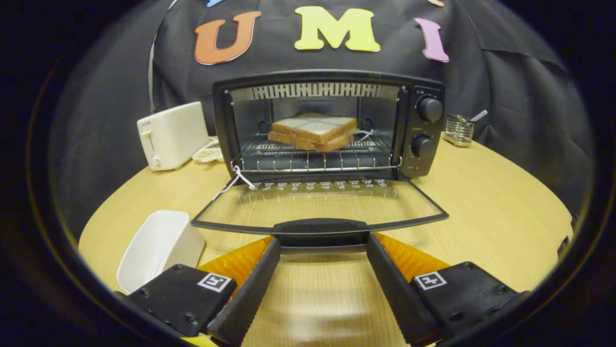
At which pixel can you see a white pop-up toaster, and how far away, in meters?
(172, 135), 0.355 meters

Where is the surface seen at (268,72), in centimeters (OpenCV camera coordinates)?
(-5.4, -14.6, 20.1)

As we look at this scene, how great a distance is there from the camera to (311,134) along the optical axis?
23.9 centimetres

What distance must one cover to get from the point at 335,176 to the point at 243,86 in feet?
0.64

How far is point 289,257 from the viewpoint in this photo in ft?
0.56

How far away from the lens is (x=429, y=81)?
0.19 m

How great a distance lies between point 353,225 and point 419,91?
216mm

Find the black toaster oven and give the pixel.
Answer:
(423,128)

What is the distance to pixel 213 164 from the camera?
420 mm

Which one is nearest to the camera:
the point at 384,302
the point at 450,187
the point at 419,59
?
the point at 384,302

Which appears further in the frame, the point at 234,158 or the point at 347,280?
the point at 234,158

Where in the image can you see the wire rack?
[319, 157]

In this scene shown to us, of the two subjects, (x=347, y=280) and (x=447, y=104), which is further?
(x=447, y=104)

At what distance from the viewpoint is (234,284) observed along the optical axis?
73 mm

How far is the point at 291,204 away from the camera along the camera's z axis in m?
0.26

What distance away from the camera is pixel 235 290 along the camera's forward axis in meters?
0.07

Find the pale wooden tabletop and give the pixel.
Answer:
(494, 201)

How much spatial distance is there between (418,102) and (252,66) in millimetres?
629

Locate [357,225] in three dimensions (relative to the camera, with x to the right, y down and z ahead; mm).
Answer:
(40, 50, 144)

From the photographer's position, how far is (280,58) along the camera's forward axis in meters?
0.57

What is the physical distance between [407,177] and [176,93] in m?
0.90

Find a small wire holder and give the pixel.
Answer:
(458, 129)

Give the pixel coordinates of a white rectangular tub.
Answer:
(157,246)
